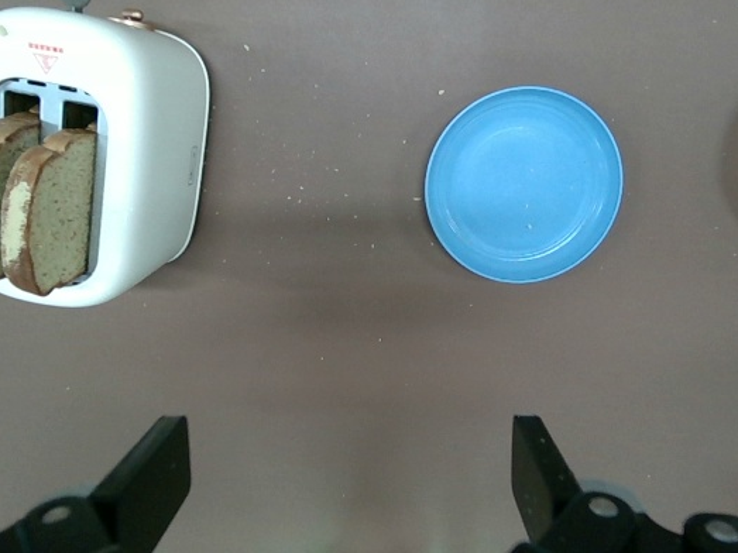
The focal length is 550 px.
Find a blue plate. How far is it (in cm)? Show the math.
Pixel: (524, 182)
Opposite edges: (451, 257), (595, 113)
Size in pixels = √((595 − 451)² + (257 − 113)²) = 204 px
Real size ≈ 20.0 cm
Distance = focal length × real size / size in pixels = 550 × 20.0 / 204 = 53.9 cm
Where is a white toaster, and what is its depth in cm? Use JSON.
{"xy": [129, 151], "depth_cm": 39.9}
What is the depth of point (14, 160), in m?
0.373
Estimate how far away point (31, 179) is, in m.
0.334
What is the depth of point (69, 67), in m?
0.381
